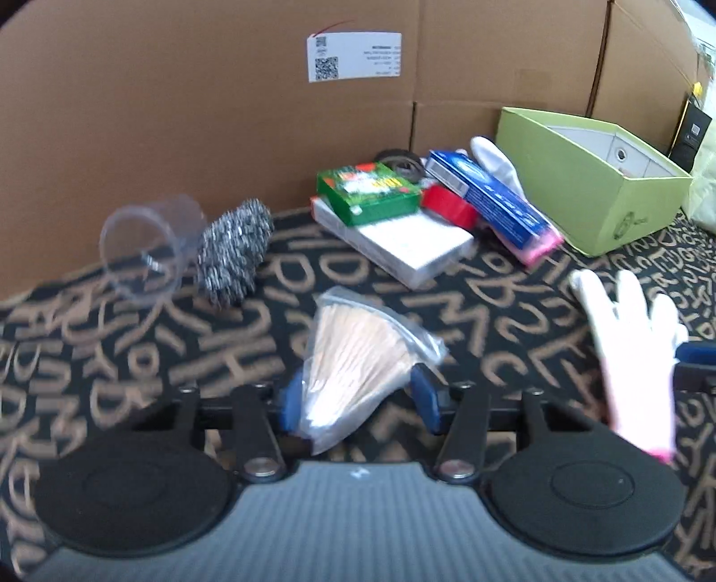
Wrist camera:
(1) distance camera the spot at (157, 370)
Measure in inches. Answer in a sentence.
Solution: The camera is separated from the spot at (157, 370) by 6.3 in.
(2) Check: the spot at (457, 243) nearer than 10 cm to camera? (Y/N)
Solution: N.
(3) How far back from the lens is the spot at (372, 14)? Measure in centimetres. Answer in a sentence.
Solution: From where the picture was taken, the spot at (372, 14) is about 19.2 cm away.
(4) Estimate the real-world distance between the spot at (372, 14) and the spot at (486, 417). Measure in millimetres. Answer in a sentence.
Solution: distance from the spot at (372, 14) to the spot at (486, 417) is roughly 272 mm
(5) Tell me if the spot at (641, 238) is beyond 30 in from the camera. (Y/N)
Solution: N.
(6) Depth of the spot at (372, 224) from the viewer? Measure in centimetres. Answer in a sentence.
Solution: The spot at (372, 224) is at a depth of 23.5 cm.
